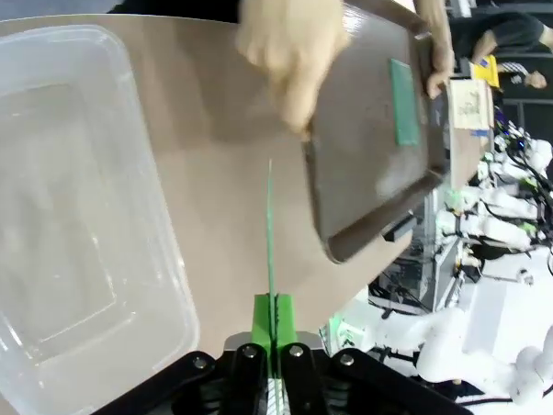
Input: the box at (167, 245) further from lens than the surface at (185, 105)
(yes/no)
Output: no
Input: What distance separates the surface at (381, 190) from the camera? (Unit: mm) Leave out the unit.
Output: 464
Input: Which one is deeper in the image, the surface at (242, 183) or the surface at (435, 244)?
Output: surface at (435, 244)
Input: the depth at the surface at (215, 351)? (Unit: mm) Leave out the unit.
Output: 471
